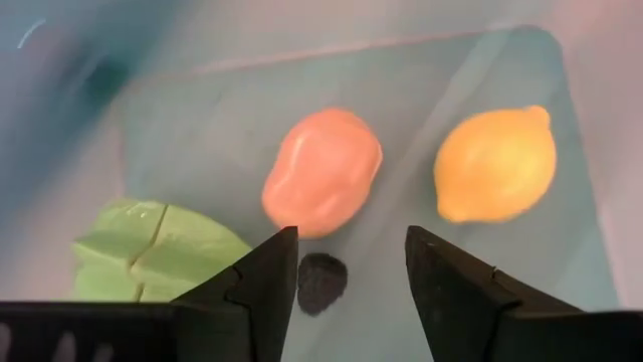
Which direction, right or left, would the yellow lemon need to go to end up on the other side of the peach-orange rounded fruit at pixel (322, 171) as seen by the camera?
Left
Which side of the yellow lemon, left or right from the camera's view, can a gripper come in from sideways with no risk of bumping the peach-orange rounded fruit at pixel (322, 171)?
Right
